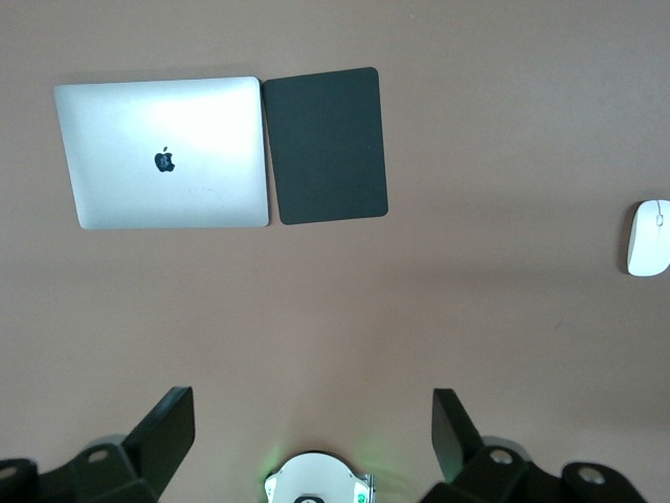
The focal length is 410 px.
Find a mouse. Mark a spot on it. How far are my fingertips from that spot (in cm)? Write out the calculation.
Where the fingertips would meet: at (312, 409), depth: about 16.4 cm
Mouse: at (649, 238), depth: about 57.2 cm
Ahead = object depth - fingertip depth = 57.2 - 16.4 = 40.8 cm
Right of the fingertips: about 45.3 cm
Down from the fingertips: about -8.7 cm
Straight-line distance = sqrt(ahead^2 + right^2 + down^2) = sqrt(40.8^2 + 45.3^2 + (-8.7)^2) = 61.6 cm
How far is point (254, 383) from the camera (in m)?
0.694
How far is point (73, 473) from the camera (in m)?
0.099
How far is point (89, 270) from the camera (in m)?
0.659
